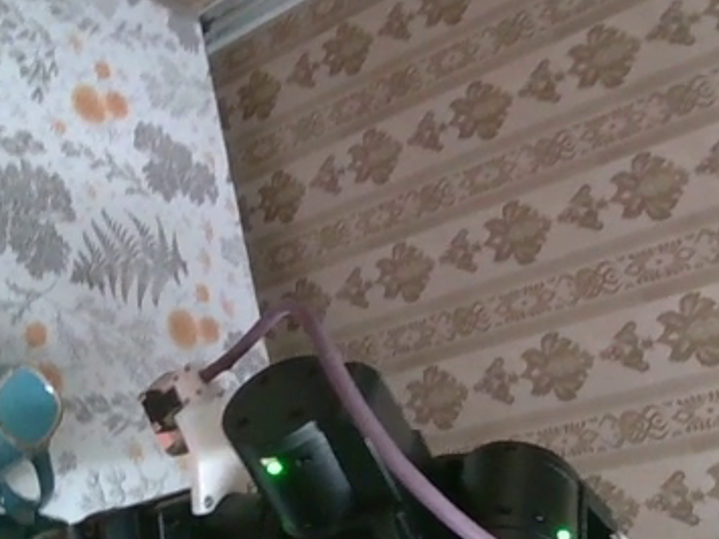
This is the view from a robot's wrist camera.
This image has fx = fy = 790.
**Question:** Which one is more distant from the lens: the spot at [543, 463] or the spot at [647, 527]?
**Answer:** The spot at [647, 527].

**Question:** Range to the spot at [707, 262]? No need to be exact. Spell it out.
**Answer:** Seventy-three centimetres.

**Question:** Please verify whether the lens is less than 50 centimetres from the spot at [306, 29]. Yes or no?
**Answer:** No.

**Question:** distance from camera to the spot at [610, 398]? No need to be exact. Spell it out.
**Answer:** Seventy-seven centimetres.

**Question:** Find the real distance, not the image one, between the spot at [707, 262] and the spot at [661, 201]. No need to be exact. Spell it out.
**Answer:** Seven centimetres.

